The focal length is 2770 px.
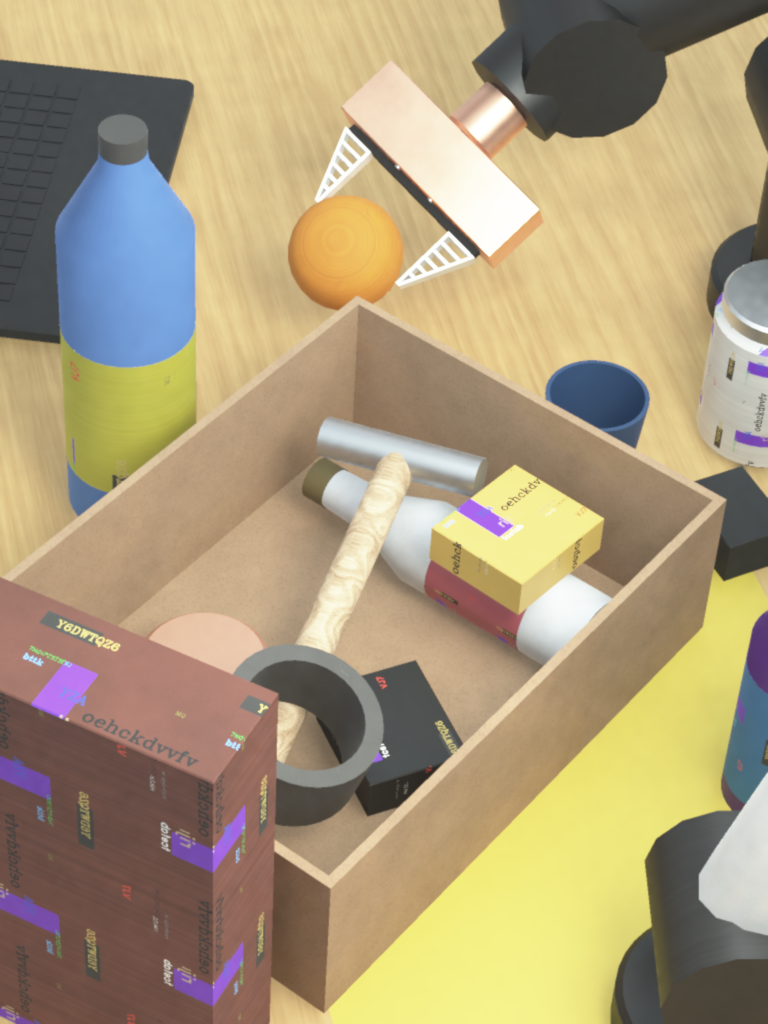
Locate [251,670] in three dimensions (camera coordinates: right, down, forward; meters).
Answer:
(-0.079, 0.095, 1.649)

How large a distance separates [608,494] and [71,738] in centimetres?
54.5

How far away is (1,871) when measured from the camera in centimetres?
149.4

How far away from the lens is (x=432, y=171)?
1949 millimetres

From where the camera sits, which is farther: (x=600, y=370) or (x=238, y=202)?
(x=238, y=202)

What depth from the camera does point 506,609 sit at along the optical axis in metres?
1.777

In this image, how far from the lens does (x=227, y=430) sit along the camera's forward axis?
1807mm

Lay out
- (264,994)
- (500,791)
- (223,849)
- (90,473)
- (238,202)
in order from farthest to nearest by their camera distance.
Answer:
1. (238,202)
2. (90,473)
3. (500,791)
4. (264,994)
5. (223,849)

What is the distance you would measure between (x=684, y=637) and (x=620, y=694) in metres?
0.076

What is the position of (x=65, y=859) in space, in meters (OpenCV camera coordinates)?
(-0.168, 0.183, 1.456)

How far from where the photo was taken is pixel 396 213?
6.993 feet

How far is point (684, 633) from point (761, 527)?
10.1cm

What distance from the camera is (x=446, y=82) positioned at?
225.3cm

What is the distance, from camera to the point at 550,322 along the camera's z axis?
2.050 m

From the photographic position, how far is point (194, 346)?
70.95 inches

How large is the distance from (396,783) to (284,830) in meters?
0.075

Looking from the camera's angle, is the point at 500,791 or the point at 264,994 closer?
the point at 264,994

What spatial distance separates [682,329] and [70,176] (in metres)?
0.484

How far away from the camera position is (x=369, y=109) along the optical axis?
196.2cm

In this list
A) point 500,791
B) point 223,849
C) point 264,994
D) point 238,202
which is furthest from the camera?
point 238,202

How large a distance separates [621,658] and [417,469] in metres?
0.184

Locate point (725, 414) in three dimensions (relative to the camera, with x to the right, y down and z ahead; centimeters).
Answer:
(23.7, -6.8, 192.3)
